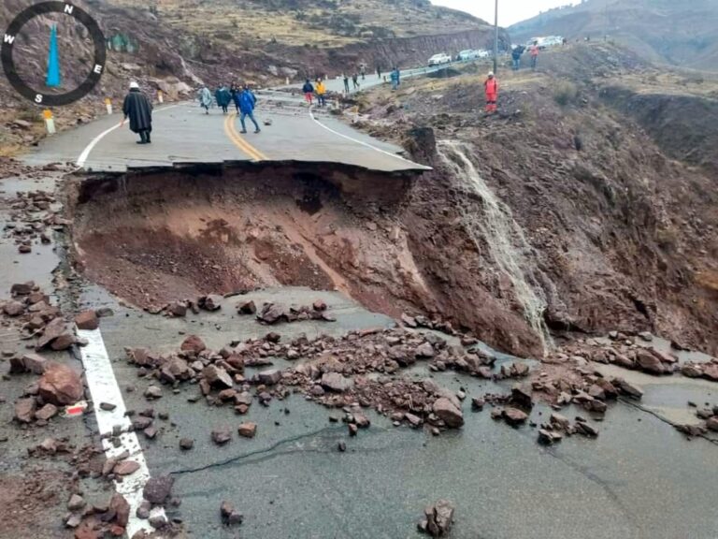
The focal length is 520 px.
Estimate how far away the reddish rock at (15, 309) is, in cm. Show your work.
Endpoints: (2, 308), (25, 308)
Physical size ~ 22.4 cm
Size in pixels = 25 - 2 = 23 px
Depth = focal length * physical size / size in pixels = 520 * 22.4 / 23 = 506.4 cm
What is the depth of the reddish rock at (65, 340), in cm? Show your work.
Endpoints: (50, 348), (75, 335)
Physical size ~ 25.6 cm
Size in pixels = sqrt((75 - 50)**2 + (348 - 335)**2) = 28 px
Depth = focal length * physical size / size in pixels = 520 * 25.6 / 28 = 475.4 cm
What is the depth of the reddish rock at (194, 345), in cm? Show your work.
Endpoints: (180, 346), (205, 346)
Physical size ~ 24.8 cm
Size in pixels = 205 - 180 = 25 px
Depth = focal length * physical size / size in pixels = 520 * 24.8 / 25 = 515.8 cm
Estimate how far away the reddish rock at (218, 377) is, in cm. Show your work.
Endpoints: (202, 371), (234, 383)
Physical size ~ 29.5 cm
Size in pixels = sqrt((234 - 202)**2 + (383 - 371)**2) = 34 px
Depth = focal length * physical size / size in pixels = 520 * 29.5 / 34 = 451.2 cm
